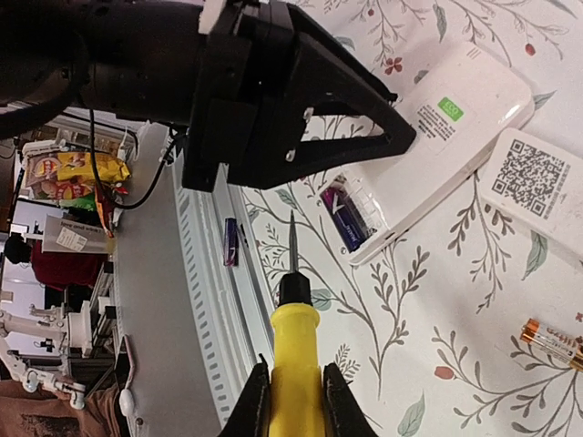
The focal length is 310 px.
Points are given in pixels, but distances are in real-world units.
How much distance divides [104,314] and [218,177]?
495 millimetres

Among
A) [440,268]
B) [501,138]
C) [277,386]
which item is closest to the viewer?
[277,386]

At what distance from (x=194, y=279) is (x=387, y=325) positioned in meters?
0.227

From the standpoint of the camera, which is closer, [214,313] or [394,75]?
[394,75]

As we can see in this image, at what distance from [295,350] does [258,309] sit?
0.497ft

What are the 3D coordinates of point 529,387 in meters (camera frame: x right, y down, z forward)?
(0.108, 0.078, 0.098)

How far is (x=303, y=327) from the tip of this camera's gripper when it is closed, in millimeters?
18

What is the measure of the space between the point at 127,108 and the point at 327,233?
0.141 metres

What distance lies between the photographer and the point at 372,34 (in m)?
0.199

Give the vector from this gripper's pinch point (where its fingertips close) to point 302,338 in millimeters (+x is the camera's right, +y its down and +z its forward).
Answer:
(2, -11, 7)

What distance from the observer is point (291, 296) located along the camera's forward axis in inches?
4.59

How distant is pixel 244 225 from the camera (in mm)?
271

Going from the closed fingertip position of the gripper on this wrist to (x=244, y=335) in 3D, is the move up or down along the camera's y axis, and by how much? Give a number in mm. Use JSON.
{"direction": "down", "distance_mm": 48}

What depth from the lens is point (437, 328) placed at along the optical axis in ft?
0.459

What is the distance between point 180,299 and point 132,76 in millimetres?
291

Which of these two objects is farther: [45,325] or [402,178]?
[45,325]

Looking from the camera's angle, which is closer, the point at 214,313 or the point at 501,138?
the point at 501,138

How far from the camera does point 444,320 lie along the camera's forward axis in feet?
0.452

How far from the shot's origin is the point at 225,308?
270mm

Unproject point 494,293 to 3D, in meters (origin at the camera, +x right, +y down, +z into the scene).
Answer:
(0.095, 0.036, 0.122)

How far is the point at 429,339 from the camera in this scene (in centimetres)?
14.2

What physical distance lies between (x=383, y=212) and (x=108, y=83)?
0.469 ft

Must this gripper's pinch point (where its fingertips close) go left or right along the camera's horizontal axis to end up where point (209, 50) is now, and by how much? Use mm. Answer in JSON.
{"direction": "left", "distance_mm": 25}

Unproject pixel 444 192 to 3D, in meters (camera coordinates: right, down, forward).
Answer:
(0.074, -0.012, 0.139)

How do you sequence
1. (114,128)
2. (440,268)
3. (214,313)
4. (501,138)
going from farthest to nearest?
(114,128)
(214,313)
(440,268)
(501,138)

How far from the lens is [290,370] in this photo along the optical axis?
88 mm

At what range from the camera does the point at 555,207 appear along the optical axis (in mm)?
92
